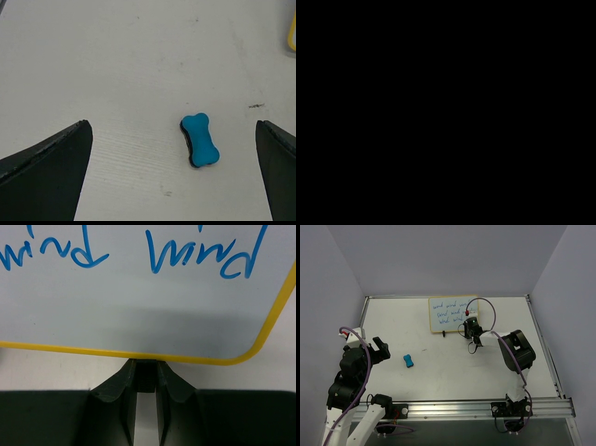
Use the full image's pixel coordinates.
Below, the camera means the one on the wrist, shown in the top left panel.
Tell me which way, left or right, the TCP should go for the blue bone-shaped eraser at (200, 140).
Confirmed: right.
What is the depth value of the blue bone-shaped eraser at (200, 140)? I need it in cm.
The depth is 41.8 cm.
